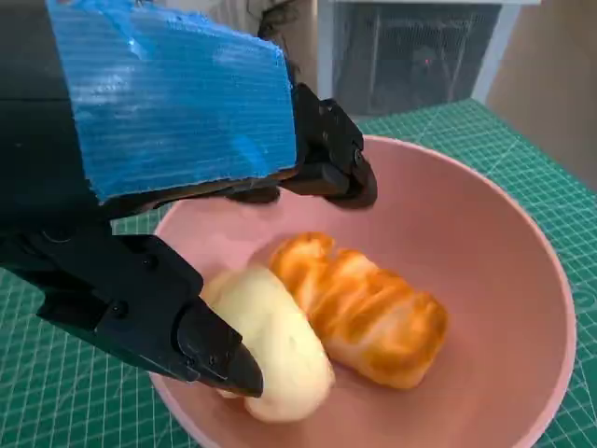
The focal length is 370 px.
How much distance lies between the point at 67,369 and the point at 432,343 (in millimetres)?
229

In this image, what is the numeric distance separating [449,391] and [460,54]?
4.363ft

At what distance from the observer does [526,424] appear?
137mm

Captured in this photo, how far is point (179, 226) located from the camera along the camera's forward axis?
19.9cm

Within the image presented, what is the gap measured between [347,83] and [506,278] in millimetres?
1399

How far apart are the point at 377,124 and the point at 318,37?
3.447 ft

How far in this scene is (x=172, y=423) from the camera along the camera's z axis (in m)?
0.21

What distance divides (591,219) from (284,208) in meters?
0.27

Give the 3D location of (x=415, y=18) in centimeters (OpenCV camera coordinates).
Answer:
(39.2, -69.0, 120.2)

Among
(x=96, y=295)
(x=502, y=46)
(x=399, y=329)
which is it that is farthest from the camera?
(x=502, y=46)

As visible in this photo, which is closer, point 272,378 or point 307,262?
point 272,378

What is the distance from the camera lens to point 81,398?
0.737ft

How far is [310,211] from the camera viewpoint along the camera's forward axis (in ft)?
0.86

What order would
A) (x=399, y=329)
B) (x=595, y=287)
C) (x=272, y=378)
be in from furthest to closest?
(x=595, y=287) → (x=399, y=329) → (x=272, y=378)

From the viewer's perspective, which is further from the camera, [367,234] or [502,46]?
[502,46]

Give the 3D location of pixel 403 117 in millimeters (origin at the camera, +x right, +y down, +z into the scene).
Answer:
(123, -127, 423)

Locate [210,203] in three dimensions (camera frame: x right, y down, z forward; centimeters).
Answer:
(-5.1, -1.3, 21.7)

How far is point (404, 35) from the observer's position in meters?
1.26

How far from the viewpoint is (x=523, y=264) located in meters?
0.19

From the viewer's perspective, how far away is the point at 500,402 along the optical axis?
161 millimetres

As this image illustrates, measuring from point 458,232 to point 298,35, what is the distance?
2387 millimetres

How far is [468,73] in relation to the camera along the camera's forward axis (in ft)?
4.13
